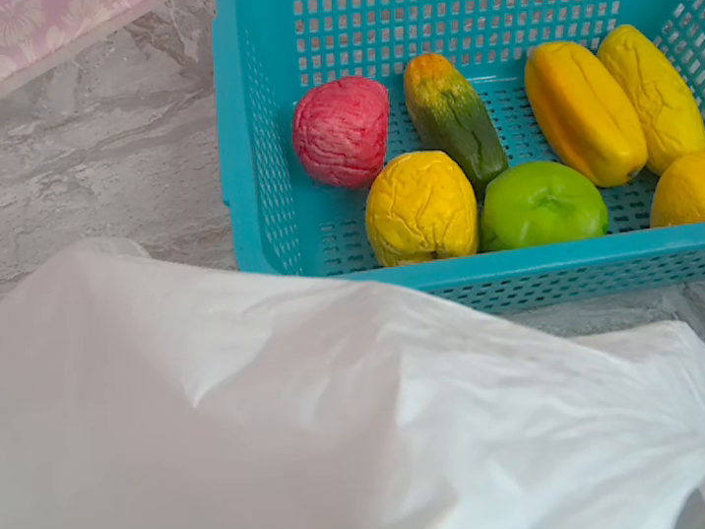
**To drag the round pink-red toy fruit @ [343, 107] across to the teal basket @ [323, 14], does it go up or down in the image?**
Up

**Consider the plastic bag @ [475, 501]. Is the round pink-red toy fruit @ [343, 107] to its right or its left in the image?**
Left

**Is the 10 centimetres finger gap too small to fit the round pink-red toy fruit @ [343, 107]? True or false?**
False

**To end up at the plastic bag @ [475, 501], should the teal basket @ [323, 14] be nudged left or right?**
Right

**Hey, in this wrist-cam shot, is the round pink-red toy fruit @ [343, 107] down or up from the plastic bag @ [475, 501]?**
Up

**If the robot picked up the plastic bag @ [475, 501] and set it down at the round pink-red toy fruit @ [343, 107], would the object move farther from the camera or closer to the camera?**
Farther

